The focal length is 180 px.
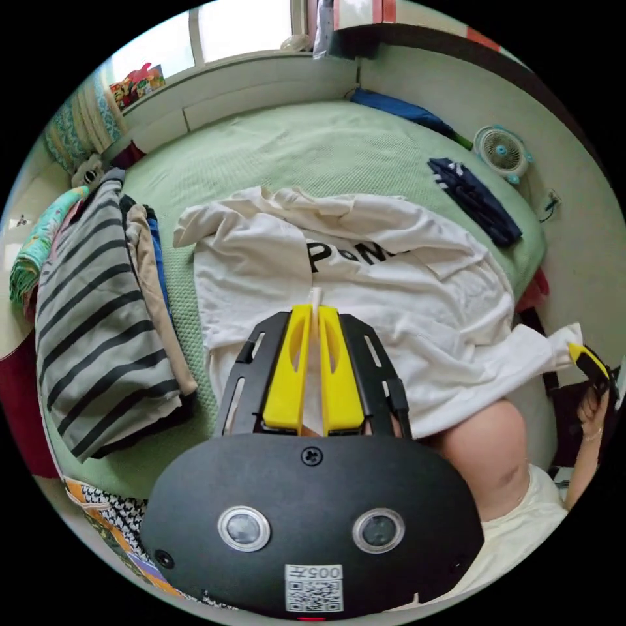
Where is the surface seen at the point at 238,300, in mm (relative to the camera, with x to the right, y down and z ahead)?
(-111, -26, 255)

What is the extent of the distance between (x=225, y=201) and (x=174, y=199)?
274 millimetres

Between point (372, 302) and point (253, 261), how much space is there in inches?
7.18

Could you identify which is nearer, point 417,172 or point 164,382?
point 164,382

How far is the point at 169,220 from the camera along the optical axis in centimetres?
30.7

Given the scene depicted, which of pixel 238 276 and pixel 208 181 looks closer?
pixel 238 276

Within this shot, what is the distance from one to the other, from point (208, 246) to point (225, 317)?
0.416ft

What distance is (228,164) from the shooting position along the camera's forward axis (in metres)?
0.38

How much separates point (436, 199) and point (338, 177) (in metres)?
0.23

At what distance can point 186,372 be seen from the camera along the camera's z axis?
20.4 centimetres

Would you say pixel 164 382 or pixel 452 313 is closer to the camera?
pixel 164 382

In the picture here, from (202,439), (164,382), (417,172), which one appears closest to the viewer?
(164,382)

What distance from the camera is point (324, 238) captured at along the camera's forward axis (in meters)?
0.28

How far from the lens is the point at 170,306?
0.816 ft

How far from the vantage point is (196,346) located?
242mm

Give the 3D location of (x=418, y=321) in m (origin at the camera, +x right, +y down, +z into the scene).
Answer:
(0.148, 0.003, 0.238)

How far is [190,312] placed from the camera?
9.90 inches

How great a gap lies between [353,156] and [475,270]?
0.42m

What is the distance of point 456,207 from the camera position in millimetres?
308

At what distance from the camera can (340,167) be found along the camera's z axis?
0.35 metres

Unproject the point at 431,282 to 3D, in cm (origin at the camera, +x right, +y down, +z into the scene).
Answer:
(18.2, -5.6, 24.9)

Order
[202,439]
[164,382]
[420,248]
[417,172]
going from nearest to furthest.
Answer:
1. [164,382]
2. [202,439]
3. [420,248]
4. [417,172]

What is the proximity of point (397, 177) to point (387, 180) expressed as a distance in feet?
0.12
